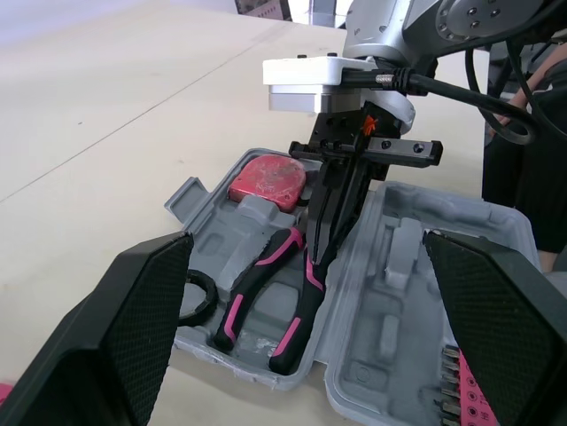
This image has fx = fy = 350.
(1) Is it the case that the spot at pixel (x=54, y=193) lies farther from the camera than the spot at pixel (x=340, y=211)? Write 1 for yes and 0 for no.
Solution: 1
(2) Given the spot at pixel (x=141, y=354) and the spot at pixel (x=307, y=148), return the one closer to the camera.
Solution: the spot at pixel (x=141, y=354)
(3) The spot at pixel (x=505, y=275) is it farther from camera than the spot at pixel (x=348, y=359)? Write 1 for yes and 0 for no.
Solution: 0
